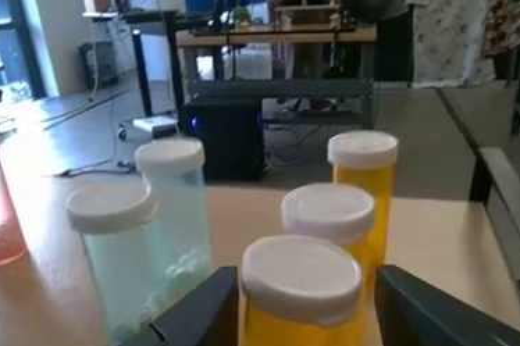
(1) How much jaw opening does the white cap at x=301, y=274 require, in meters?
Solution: 0.025 meters
